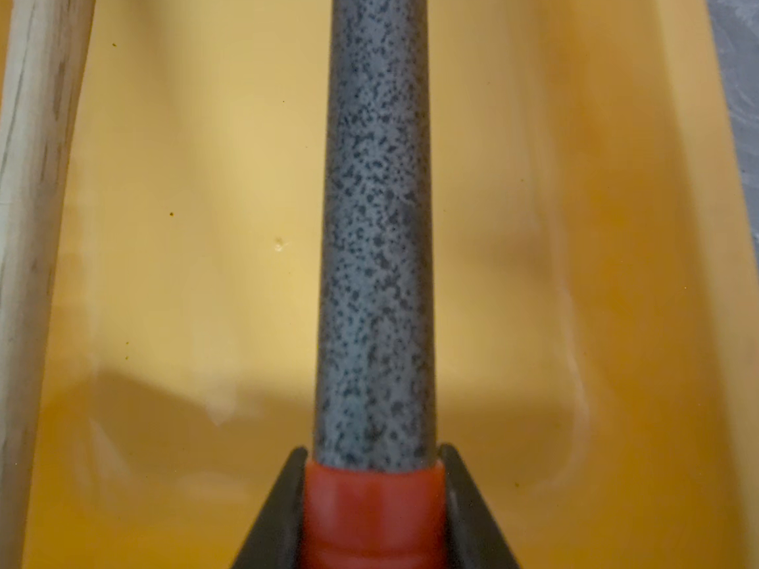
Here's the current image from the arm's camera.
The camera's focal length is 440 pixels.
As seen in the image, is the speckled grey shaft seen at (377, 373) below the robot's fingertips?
No
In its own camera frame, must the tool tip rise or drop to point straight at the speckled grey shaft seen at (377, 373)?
Up
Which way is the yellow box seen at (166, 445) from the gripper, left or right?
Left
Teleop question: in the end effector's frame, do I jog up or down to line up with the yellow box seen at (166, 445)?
Down
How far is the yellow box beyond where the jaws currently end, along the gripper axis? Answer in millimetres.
59 millimetres
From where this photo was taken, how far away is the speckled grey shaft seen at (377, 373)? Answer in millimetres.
71 millimetres
